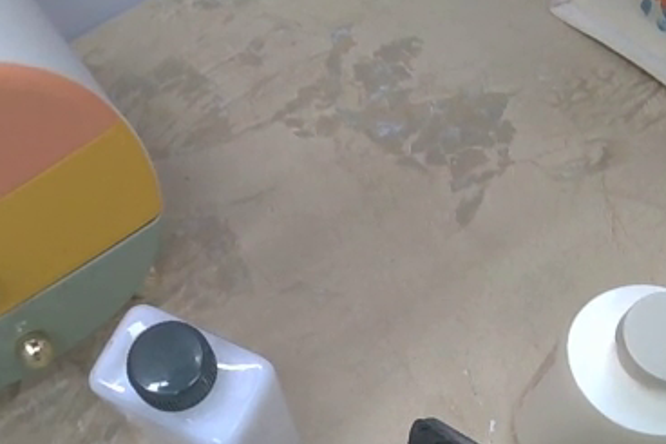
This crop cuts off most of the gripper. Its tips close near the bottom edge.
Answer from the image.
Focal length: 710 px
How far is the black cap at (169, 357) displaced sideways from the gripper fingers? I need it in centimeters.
1.8 to the left
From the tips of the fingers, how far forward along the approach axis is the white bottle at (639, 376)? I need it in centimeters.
9.1
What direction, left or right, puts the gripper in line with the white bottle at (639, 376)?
right
